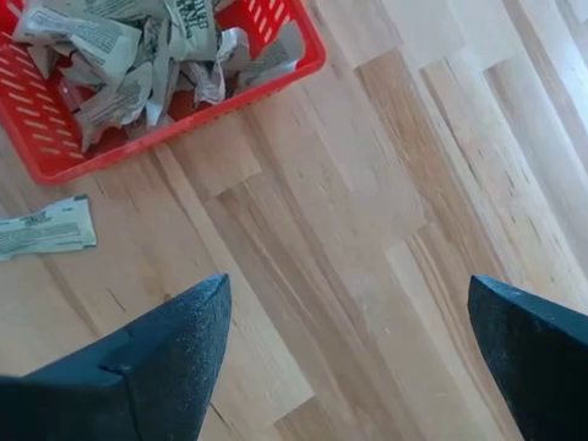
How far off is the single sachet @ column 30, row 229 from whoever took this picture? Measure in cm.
22.7 centimetres
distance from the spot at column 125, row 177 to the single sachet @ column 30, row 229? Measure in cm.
5.7 centimetres
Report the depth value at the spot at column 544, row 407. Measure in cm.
7.4 centimetres
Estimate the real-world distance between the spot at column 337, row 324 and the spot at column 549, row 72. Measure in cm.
25.1 centimetres
